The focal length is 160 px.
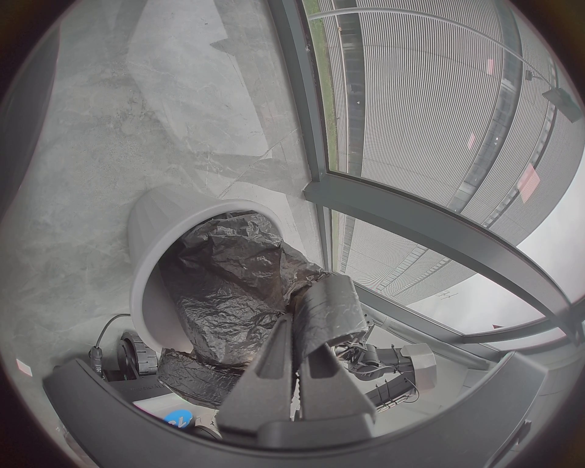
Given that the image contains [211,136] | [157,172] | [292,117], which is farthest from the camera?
[292,117]

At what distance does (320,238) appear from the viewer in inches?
41.80

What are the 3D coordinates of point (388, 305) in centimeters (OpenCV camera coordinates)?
(104.3, 76.4, 146.3)

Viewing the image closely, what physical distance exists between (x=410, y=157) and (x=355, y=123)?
0.220 m

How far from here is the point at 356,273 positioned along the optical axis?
4.780ft

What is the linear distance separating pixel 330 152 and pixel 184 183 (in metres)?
0.537

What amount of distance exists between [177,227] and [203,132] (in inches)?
10.55

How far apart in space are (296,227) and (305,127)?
42.2 centimetres

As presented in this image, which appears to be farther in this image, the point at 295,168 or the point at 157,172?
the point at 295,168

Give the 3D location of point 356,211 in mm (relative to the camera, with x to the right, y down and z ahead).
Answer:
(239, -89, 561)

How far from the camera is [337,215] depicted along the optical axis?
36.93 inches

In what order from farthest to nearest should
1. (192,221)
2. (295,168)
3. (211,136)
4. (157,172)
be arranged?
1. (295,168)
2. (211,136)
3. (157,172)
4. (192,221)

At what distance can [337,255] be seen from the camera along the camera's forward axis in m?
1.350

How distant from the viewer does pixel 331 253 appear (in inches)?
51.91

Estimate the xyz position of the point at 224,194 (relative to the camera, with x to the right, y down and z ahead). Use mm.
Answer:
(-169, -100, 365)

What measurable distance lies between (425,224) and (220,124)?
2.266 ft

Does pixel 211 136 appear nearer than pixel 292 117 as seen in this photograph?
Yes

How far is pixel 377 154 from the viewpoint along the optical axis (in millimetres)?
490

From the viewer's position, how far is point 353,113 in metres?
0.412

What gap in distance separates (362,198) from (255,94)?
1.605ft

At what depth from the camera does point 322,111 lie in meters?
0.446

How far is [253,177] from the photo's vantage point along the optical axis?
41.5cm

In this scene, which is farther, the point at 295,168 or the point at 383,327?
the point at 383,327
